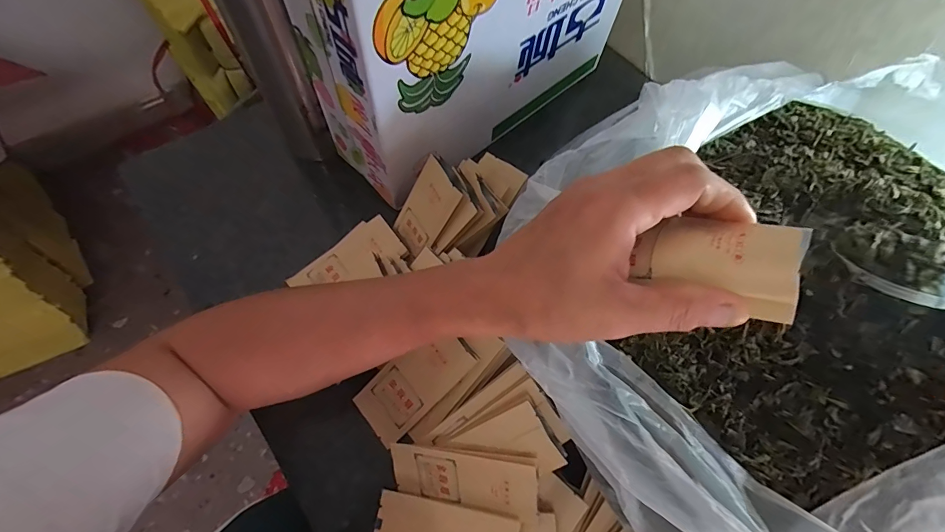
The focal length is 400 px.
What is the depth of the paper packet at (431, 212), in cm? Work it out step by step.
Edges: (446, 173), (407, 249)
Actual span ≈ 7.8 cm
Span in the image = √((446 - 407)² + (249 - 173)²) = 85 px
Distance = focal length · actual span / span in the image = 400 · 7.8 / 85 = 36.7 cm
